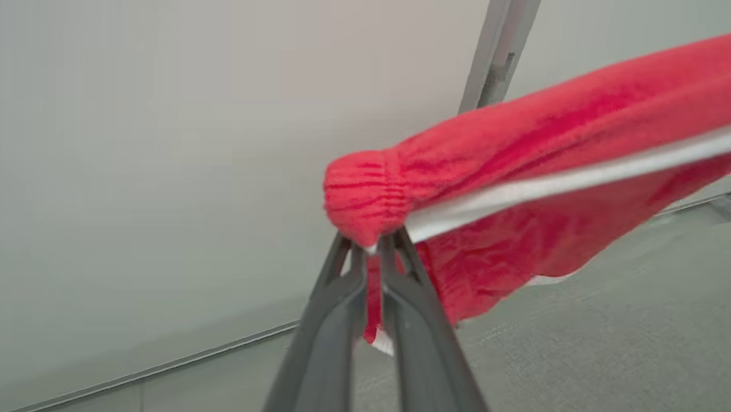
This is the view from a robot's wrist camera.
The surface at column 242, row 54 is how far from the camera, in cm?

28.1 centimeters from the camera.

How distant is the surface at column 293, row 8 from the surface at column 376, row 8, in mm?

Looks like 67 millimeters.

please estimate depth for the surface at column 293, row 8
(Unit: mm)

About 270 millimeters.

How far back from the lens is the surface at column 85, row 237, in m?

Approximately 0.351 meters.

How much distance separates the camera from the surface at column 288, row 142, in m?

About 0.356 meters.

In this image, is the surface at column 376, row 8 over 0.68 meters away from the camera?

No.

